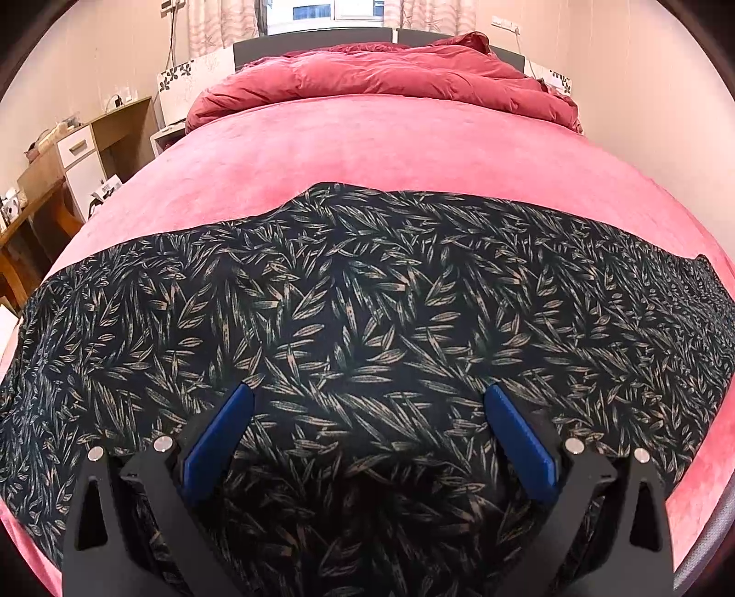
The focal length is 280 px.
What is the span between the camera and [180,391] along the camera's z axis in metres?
0.117

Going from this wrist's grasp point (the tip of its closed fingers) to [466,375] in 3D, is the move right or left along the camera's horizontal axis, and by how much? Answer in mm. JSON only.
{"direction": "right", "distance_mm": 45}

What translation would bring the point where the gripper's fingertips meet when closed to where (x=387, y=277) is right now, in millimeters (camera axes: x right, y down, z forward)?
(11, -53, 24)

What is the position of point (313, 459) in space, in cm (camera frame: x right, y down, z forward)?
(-2.2, 5.9, 9.9)

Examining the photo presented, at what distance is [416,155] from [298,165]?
0.139m

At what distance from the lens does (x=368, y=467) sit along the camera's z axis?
9.7cm

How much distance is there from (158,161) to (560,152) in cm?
84.3

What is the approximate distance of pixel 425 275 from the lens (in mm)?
154

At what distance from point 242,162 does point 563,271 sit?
0.364 meters

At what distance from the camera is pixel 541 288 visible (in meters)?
0.151

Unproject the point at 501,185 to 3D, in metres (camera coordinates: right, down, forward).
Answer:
(0.143, -0.133, 0.258)

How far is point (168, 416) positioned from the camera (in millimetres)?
108

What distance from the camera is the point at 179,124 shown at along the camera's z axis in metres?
1.055

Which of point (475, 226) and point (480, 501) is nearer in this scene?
point (480, 501)

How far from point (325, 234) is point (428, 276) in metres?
0.072

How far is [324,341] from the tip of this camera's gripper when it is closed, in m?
0.028

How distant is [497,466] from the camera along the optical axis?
94 millimetres

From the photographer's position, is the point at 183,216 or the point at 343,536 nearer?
the point at 343,536

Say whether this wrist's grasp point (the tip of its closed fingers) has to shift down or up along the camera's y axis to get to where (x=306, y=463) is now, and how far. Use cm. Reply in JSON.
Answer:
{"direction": "down", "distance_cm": 2.6}

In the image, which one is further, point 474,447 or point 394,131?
point 394,131

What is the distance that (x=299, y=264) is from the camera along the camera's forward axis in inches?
6.39

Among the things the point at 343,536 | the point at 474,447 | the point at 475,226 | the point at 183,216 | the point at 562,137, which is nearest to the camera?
the point at 343,536

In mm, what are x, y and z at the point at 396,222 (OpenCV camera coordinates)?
(19, -57, 176)

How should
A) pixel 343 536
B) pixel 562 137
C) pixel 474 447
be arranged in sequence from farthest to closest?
pixel 562 137
pixel 474 447
pixel 343 536

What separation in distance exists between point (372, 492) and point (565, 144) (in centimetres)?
82.7

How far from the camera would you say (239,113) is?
673 mm

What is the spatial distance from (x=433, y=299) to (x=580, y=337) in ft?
0.307
